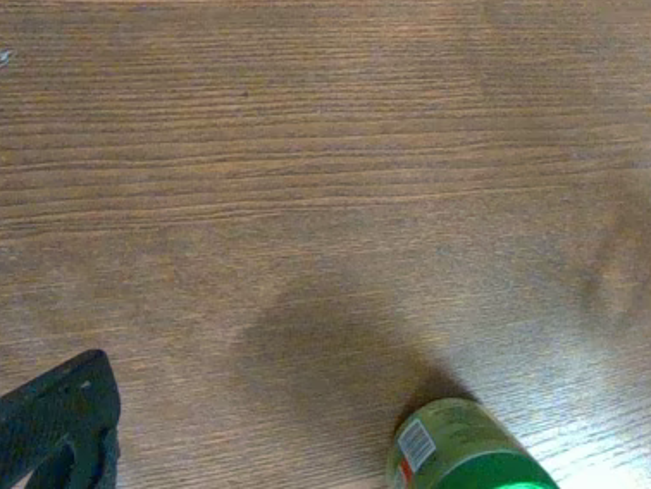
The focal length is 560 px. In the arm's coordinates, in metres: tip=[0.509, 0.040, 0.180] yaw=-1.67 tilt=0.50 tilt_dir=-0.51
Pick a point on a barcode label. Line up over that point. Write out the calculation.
Barcode label: pixel (415, 443)
Going straight down, the gripper lands at: (311, 248)
Gap right in the picture: about 0.048 m
Gap up in the picture: about -0.091 m
Picture right, in the arm's axes = (cos(yaw), sin(yaw)) = (cos(-1.67), sin(-1.67)) = (-0.099, -0.995)
Picture up, in the arm's axes = (-sin(yaw), cos(yaw)) = (0.995, -0.099)
Move = gap right * picture right + gap up * picture up = 0.048 * (-0.099, -0.995) + (-0.091) * (0.995, -0.099) = (-0.095, -0.039) m
Goal = tip + move = (0.509, 0.040) + (-0.095, -0.039) = (0.414, 0.001) m
Length of the move = sqrt((-0.095)^2 + (-0.039)^2) = 0.103 m
Lined up before moving (within 0.02 m)? 0.103 >= 0.02, so no
